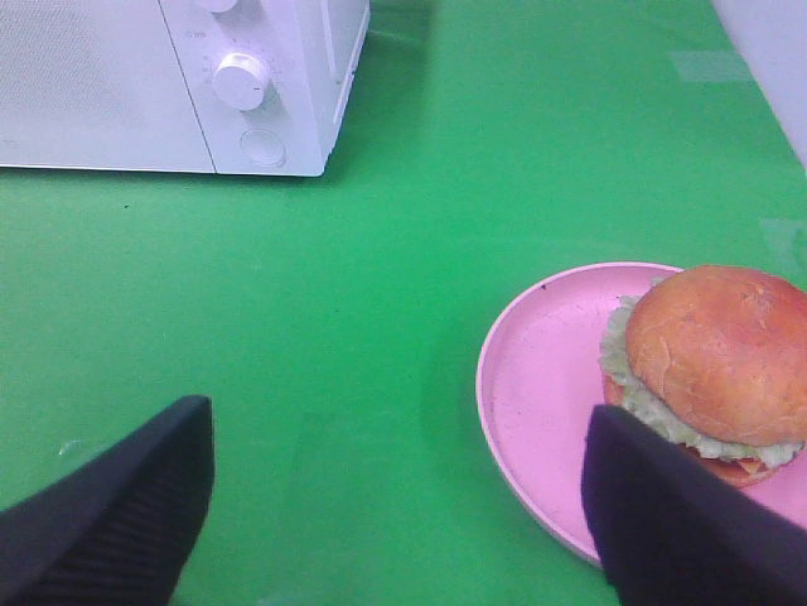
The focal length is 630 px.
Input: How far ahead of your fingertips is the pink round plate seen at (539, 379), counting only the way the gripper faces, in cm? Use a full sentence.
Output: The axial distance from the jaws to the pink round plate seen at (539, 379) is 24.7 cm.
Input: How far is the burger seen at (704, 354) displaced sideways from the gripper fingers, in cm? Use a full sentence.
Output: The horizontal offset in the image from the tool tip to the burger seen at (704, 354) is 13.4 cm to the right.
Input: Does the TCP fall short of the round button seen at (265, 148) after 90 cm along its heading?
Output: No.
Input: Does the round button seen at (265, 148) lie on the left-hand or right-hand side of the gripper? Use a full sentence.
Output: Horizontally, the round button seen at (265, 148) is offset from the gripper to the left.
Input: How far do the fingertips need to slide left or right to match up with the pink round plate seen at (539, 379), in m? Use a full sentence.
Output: Laterally, the pink round plate seen at (539, 379) lies away from the gripper tips by 0.090 m to the right.
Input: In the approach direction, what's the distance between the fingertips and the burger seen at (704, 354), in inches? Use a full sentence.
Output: Measured along the approach axis, the fingertips are short of the burger seen at (704, 354) by 5.7 in.
